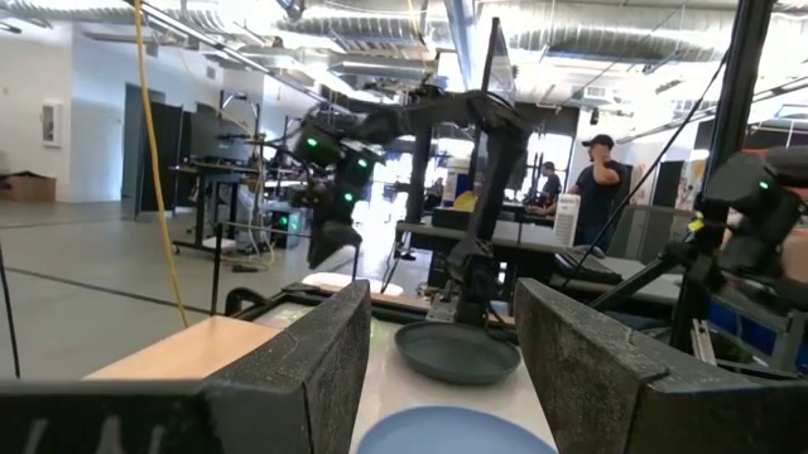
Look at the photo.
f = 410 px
Input: how far left-right is the blue plate at [455, 431] relative to the hand
Use m. No need to be exact. Return JSON. Count left as positive.
Output: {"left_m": -0.04}
Input: How far forward until the jaws are level with the blue plate at [455, 431] in m? No need to be exact. Return JSON.
Output: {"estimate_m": 0.24}
